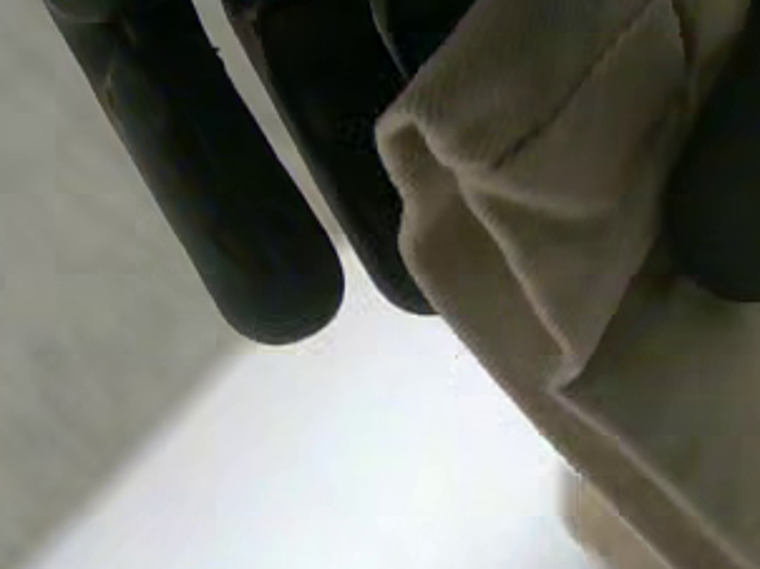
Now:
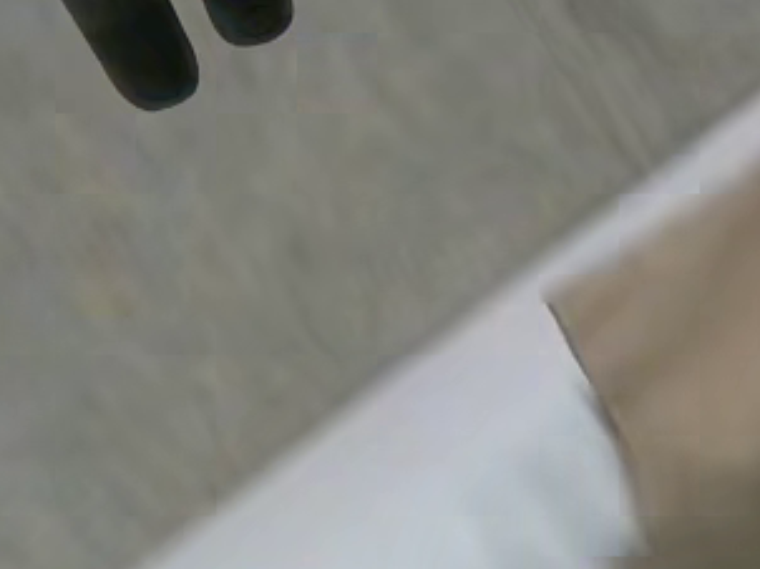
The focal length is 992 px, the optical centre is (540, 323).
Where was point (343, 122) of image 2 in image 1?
[68, 248]
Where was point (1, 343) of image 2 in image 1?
out of view
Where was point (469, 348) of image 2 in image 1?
[209, 415]
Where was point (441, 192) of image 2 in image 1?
[163, 291]
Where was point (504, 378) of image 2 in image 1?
[244, 441]
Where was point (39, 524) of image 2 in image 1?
out of view
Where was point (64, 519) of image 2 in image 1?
out of view
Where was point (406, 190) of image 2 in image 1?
[132, 294]
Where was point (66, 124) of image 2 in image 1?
out of view
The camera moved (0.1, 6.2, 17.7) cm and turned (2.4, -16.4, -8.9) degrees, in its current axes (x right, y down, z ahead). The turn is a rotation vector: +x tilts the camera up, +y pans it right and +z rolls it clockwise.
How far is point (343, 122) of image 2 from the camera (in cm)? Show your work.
In image 1: (68, 248)
Lens distortion: small
Without the rotation = (68, 248) rotated by (-2.4, 16.4, 8.9) degrees = (394, 249)
Disparity in y = 249 − 122 = 127 px
Pixels from centre = 249 − 323 = -74 px
Depth = (focal length × move down − pixels from centre × move ahead) ÷ disparity = (992 × 6.2 − (-74) × 17.7) ÷ 127 = (6150.4 − (-1309.8)) ÷ 127 = 7460.2 ÷ 127 = 58.7 cm
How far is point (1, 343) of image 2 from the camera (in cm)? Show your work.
In image 1: out of view, so can't triangulate
Depth by eye ≈ 55.4 cm
